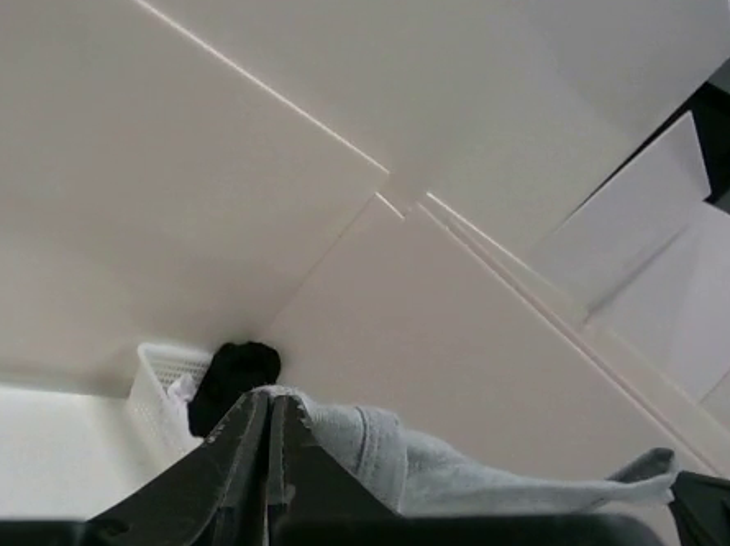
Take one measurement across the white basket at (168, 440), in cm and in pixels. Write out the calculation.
Physical size: about 19.6 cm
Opposite edges: (159, 462), (172, 347)
Size in pixels = sqrt((172 - 159)^2 + (462 - 347)^2) = 116 px
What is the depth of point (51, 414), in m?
0.932
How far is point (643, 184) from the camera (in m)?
1.489
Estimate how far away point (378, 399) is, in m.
1.020
